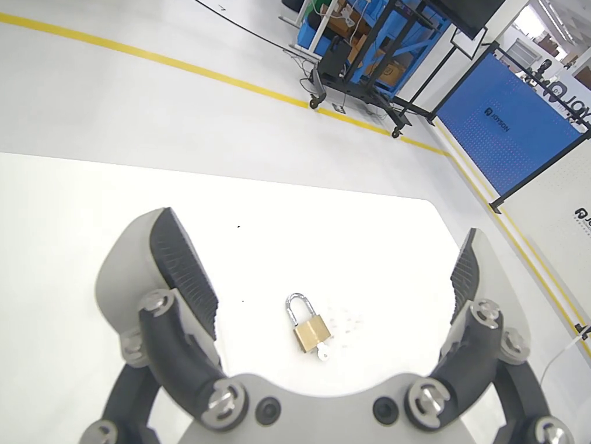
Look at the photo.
Question: Looking at the small brass padlock located at (312, 332), how wide is it?
Answer: 0.042 m.

Question: Measure the small brass padlock located at (312, 332) for me, longest side.
Answer: 0.097 m.

